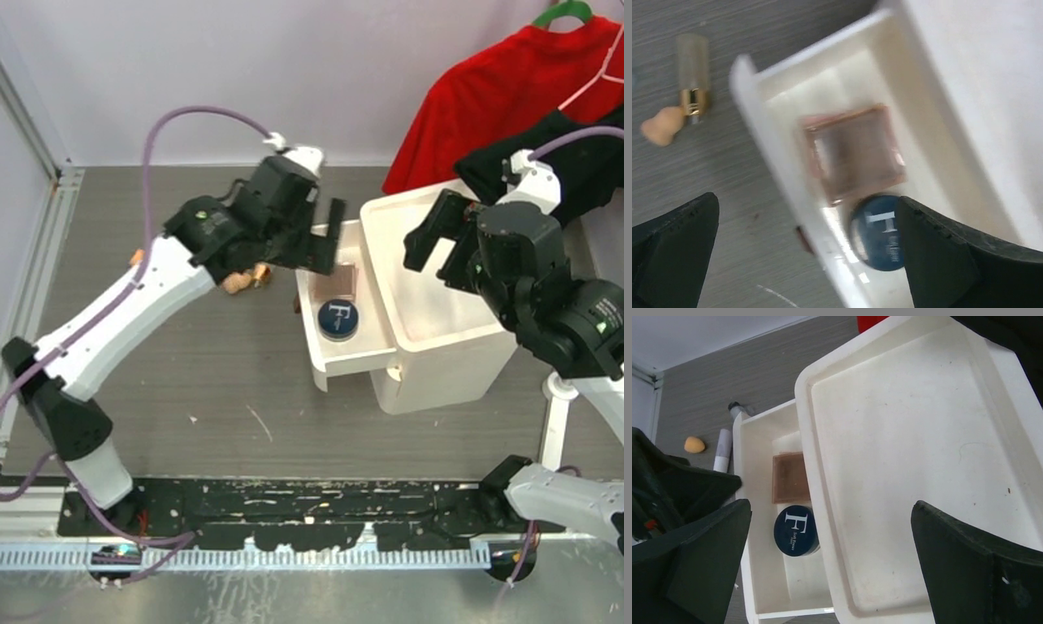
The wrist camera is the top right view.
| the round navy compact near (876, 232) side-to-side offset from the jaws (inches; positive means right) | 2.2 |
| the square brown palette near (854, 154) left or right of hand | right |
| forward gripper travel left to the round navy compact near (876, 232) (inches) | 1.1 |
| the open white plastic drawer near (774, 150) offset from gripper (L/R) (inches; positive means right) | -0.8 |
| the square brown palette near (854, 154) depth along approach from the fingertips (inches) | 3.0 |
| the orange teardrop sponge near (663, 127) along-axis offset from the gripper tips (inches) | 7.4 |
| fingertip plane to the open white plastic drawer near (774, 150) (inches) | 1.9 |
